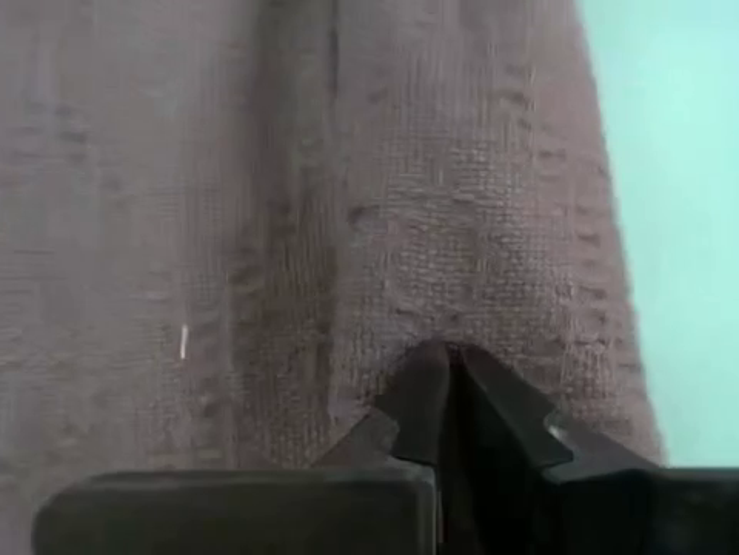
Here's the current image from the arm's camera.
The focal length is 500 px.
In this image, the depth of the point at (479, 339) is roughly 0.104 m.
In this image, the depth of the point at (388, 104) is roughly 0.114 m.
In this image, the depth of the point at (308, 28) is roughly 0.130 m.
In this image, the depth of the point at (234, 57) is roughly 0.139 m.
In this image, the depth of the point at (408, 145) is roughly 0.112 m.
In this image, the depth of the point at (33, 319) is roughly 0.120 m.
